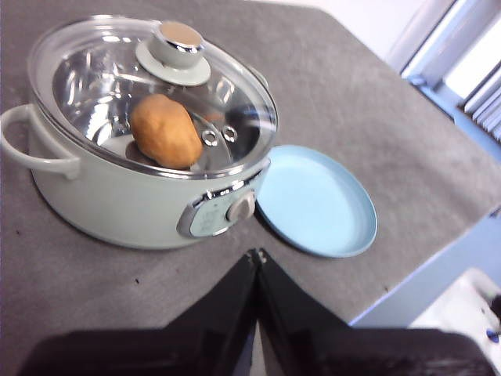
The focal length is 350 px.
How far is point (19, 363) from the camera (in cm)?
28.3
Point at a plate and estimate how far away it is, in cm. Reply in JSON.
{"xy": [311, 201], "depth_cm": 52.5}
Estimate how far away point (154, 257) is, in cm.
38.3
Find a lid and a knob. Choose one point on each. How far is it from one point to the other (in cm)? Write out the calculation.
Lid: pixel (92, 66), depth ≈ 36.2 cm
Knob: pixel (243, 207), depth ≈ 35.0 cm
Difference across the image ≈ 20.9 cm
Depth difference = 36.2 - 35.0 = 1.2 cm
Distance = √(difference across the image² + depth difference²) = √(20.9² + 1.2²) = 20.9 cm
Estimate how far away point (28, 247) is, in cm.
34.4
